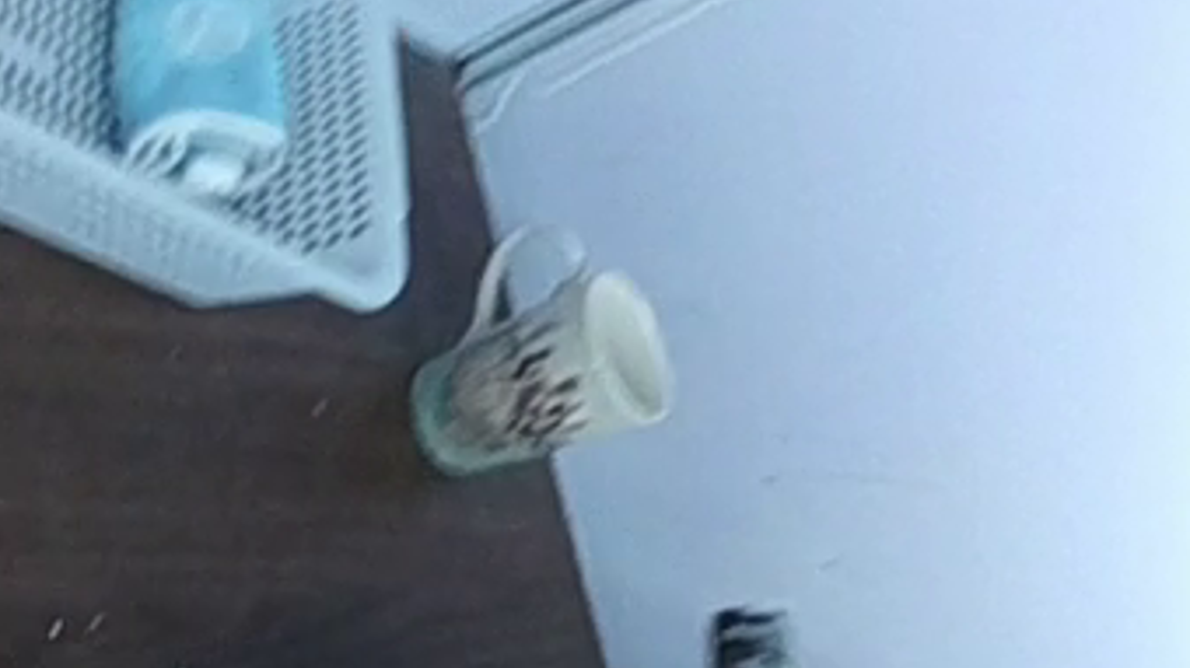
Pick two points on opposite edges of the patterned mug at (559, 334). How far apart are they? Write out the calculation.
Physical size ≈ 14.9 cm
Edges: (414, 379), (648, 307)
Size in pixels = √((648 - 414)² + (379 - 307)²) = 245 px
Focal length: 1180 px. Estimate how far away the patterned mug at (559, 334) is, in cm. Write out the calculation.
Distance from the camera = focal length × physical size / size in pixels = 1180 × 14.9 / 245 = 71.8 cm
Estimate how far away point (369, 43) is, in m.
0.609
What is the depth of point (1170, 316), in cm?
72.4
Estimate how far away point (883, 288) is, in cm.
82.1
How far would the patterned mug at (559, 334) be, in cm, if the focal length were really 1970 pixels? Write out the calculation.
Distance from the camera = focal length × physical size / size in pixels = 1970 × 14.9 / 245 = 119.8 cm
